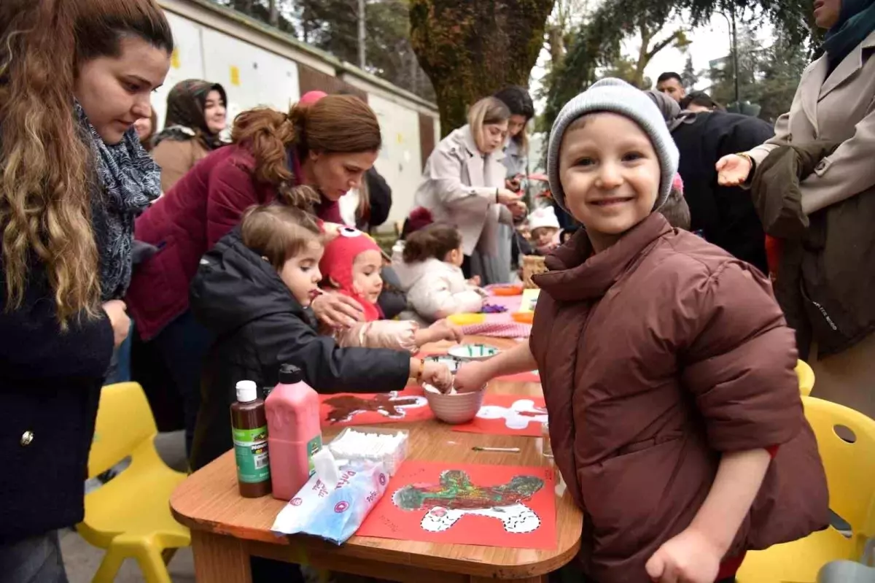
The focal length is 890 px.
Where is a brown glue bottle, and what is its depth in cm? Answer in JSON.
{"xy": [250, 441], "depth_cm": 128.6}
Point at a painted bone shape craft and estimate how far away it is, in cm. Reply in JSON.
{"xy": [471, 502], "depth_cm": 127.8}
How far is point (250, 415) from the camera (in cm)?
127.2
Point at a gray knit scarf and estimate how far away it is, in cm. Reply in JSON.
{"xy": [117, 201], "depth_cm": 133.9}
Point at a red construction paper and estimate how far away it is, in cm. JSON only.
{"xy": [467, 505], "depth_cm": 127.0}
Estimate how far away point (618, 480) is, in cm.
120.4
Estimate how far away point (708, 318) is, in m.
1.157
